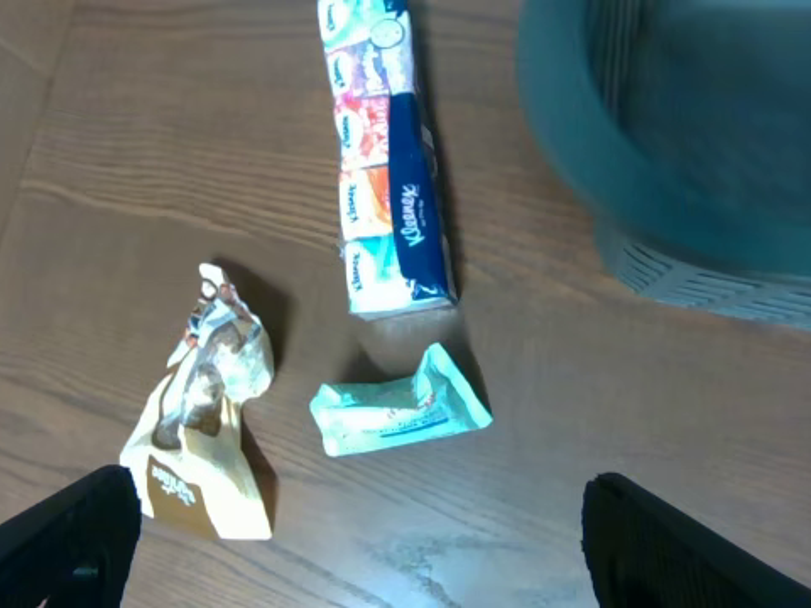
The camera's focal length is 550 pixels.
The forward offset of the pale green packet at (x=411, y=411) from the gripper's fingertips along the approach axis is 9 inches.
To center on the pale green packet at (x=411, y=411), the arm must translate right.
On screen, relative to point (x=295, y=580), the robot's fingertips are higher.
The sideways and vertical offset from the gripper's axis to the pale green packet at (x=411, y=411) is 1 inch to the right and 6 inches down.
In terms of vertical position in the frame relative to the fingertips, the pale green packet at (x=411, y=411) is further up.
